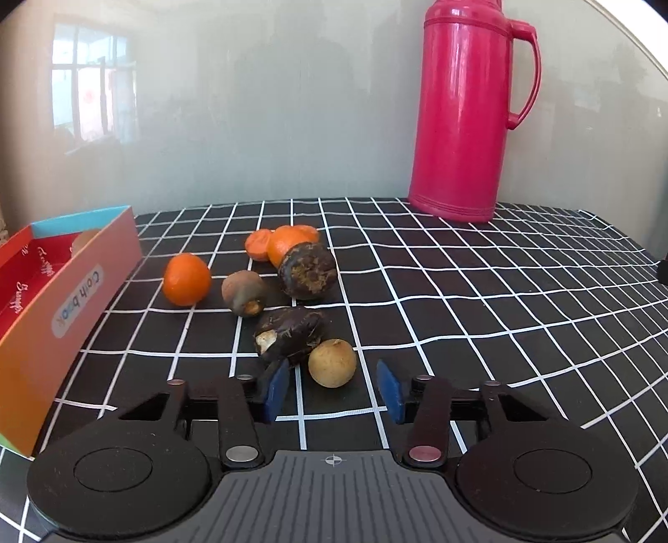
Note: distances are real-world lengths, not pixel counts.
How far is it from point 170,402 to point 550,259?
40.3 cm

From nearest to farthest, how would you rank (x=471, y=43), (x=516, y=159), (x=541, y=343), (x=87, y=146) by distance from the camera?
(x=541, y=343) < (x=471, y=43) < (x=87, y=146) < (x=516, y=159)

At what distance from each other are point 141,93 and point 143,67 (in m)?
0.04

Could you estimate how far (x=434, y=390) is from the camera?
0.09m

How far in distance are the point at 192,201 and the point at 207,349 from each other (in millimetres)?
349

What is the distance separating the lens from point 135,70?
31.5 cm

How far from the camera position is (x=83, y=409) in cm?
13.1

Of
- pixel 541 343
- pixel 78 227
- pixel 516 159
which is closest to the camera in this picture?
pixel 541 343

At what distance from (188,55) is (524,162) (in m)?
0.61

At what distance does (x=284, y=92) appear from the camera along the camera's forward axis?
1.261ft

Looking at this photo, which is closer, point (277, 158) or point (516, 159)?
point (277, 158)

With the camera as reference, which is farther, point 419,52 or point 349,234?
point 419,52

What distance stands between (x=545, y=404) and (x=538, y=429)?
12.6cm

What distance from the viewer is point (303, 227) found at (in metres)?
0.29

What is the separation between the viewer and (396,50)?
0.36 metres

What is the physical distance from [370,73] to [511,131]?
10.91 inches

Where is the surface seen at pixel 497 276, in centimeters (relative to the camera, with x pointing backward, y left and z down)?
(-27.6, -15.9, -1.2)

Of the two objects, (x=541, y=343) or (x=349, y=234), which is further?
(x=349, y=234)

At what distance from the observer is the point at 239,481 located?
0.05 meters

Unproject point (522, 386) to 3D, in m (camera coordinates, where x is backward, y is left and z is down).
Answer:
(-0.165, -0.120, 0.062)

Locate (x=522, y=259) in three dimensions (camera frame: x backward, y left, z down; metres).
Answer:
(-0.313, -0.218, -0.034)

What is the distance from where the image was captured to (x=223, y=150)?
41.6cm

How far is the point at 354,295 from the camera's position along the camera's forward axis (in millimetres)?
243
